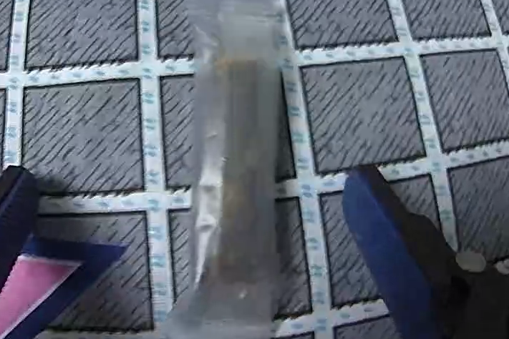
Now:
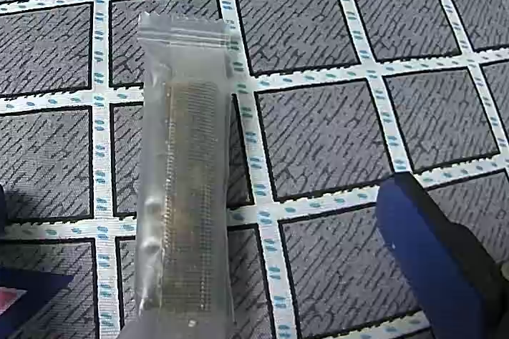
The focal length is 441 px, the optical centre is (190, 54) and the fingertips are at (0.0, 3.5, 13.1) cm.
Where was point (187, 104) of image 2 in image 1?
[238, 83]
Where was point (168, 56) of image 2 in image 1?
[218, 32]
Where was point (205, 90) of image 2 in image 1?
[255, 68]
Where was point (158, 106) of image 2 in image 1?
[210, 85]
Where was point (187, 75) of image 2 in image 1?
[237, 52]
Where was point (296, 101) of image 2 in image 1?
[337, 76]
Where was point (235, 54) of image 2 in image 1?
[281, 28]
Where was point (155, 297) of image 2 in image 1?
[209, 271]
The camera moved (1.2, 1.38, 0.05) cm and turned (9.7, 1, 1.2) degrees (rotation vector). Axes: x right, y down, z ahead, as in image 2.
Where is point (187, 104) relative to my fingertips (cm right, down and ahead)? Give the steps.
Match in image 1: (238, 83)
Lens distortion: small
Without the rotation = (238, 83) rotated by (-9.7, -1, -1.2) degrees = (233, 158)
Parallax in y = 158 - 104 = 54 px
Pixels from centre = 158 - 54 = 104 px
Depth = (focal length * move down - pixels from centre * move ahead) / parallax = (441 * 1.38 - 104 * 0.05) / 54 = (608.58 - 5.2) / 54 = 603.38 / 54 = 11.2 cm
Right of the camera = (x - centre x) * depth / focal length = (187 - 190) * 11.2 / 441 = -0.1 cm
Down from the camera = (y - centre y) * depth / focal length = (104 - 54) * 11.2 / 441 = 1.3 cm
Offset = (right, down, depth) - fingertips = (-0.1, 1.3, 11.2) - (0.0, 3.5, 13.1) = (-0.1, -2.2, -1.9) cm
Between the fingers? no
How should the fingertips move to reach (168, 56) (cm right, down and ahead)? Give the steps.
Match in image 1: (218, 32)
Lens distortion: small
Without the rotation = (218, 32) rotated by (-9.7, -1, -1.2) degrees = (211, 106)
Parallax in y = 106 - 56 = 50 px
Pixels from centre = 106 - 54 = 52 px
Depth = (focal length * move down - pixels from centre * move ahead) / parallax = (441 * 1.38 - 52 * 0.05) / 50 = (608.58 - 2.6) / 50 = 605.98 / 50 = 12.1 cm
Right of the camera = (x - centre x) * depth / focal length = (168 - 190) * 12.1 / 441 = -0.6 cm
Down from the camera = (y - centre y) * depth / focal length = (56 - 54) * 12.1 / 441 = 0.1 cm
Offset = (right, down, depth) - fingertips = (-0.6, 0.1, 12.1) - (0.0, 3.5, 13.1) = (-0.6, -3.4, -1.0) cm
Between the fingers? no
